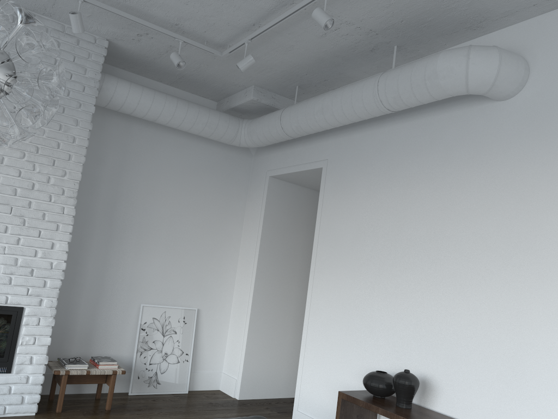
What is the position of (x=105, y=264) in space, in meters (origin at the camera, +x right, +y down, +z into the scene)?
(-1.72, 0.54, 4.80)

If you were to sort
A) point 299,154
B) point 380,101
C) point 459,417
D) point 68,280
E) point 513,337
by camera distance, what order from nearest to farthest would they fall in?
point 513,337 < point 459,417 < point 380,101 < point 68,280 < point 299,154

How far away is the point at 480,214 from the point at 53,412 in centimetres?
369

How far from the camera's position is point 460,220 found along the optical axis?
131 inches

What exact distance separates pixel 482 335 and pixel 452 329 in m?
0.22

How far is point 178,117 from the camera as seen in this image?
480cm

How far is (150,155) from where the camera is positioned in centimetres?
510

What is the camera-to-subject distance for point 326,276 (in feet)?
14.3

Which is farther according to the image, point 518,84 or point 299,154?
point 299,154

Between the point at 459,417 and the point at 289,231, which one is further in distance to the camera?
the point at 289,231

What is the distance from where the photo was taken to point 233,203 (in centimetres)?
565

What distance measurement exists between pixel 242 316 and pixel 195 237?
102 centimetres

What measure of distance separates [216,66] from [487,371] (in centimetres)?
342

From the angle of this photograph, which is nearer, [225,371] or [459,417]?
[459,417]

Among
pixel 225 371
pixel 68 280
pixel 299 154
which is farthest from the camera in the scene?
pixel 225 371

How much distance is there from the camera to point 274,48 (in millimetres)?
4066

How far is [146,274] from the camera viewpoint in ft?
16.5

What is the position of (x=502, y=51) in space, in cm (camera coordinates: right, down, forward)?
(141, -100, 304)

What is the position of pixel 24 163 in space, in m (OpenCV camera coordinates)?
(-2.05, -0.37, 3.89)

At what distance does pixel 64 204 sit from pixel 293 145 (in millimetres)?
2340

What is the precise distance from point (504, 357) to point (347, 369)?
1.36 meters

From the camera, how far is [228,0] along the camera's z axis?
343 cm

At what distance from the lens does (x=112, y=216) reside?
4.85m
